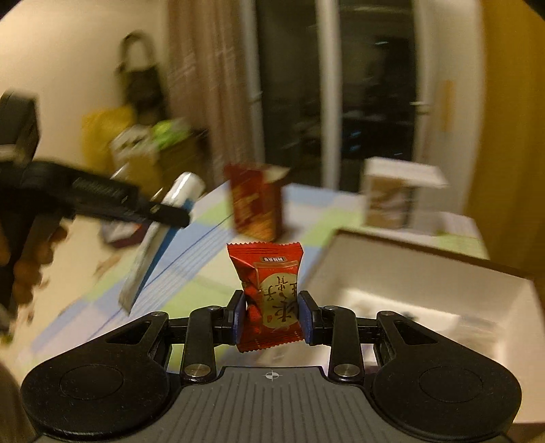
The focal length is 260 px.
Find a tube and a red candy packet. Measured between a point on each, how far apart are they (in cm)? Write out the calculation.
Tube: pixel (160, 239), depth: about 19.7 cm
Red candy packet: pixel (269, 296), depth: about 12.7 cm
Difference across the image: about 9.5 cm
Depth difference = 19.7 - 12.7 = 7.0 cm
Total distance = sqrt(difference across the image^2 + depth difference^2) = sqrt(9.5^2 + 7.0^2) = 11.8 cm
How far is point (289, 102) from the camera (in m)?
1.715
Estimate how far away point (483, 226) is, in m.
0.574
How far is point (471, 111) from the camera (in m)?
0.507
